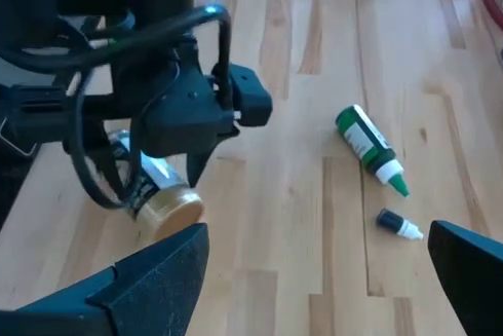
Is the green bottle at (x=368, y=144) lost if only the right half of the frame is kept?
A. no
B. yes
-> A
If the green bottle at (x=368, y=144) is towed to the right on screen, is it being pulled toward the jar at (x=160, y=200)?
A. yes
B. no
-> B
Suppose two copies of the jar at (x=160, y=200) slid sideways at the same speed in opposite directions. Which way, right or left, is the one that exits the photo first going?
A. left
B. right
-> A
